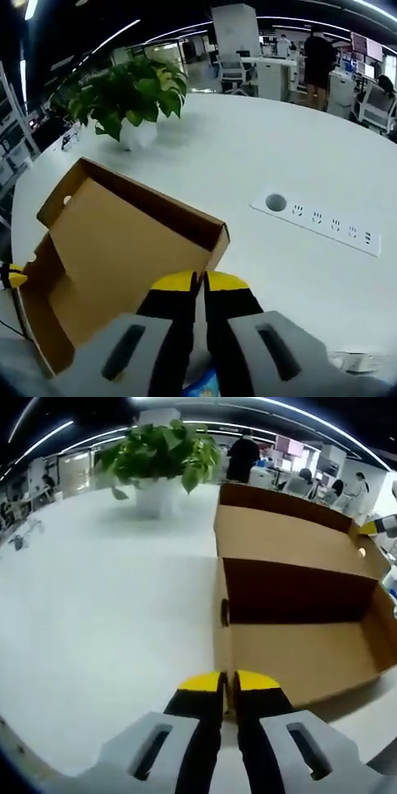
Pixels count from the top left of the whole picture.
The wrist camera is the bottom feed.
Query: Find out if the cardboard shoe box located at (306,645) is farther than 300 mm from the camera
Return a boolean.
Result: False
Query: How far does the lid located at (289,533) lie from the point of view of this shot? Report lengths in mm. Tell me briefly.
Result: Measured from the camera, the lid located at (289,533) is 232 mm away.
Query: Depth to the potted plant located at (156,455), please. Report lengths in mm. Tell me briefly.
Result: The camera is separated from the potted plant located at (156,455) by 299 mm.
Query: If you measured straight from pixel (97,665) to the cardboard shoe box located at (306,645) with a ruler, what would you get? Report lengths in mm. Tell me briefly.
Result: Pixel (97,665) and the cardboard shoe box located at (306,645) are 271 mm apart.
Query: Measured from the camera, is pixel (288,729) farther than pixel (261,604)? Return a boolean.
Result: False
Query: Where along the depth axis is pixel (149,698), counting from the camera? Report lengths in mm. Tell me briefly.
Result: In camera coordinates, pixel (149,698) has a depth of 164 mm.
